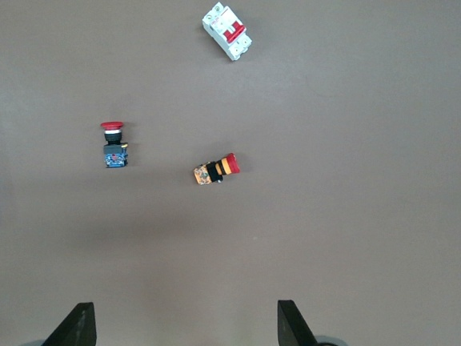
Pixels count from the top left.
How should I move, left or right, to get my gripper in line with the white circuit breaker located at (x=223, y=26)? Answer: right
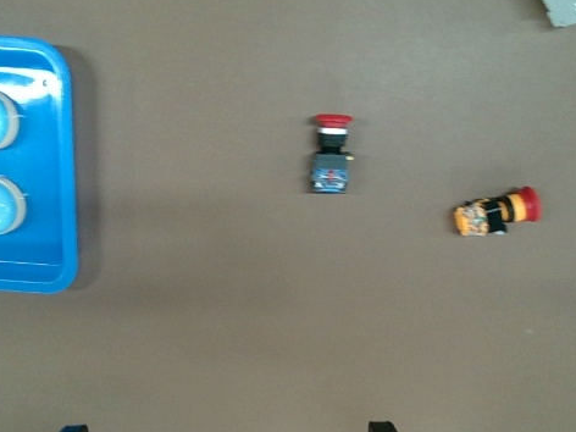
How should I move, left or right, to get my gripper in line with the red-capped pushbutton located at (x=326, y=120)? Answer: right
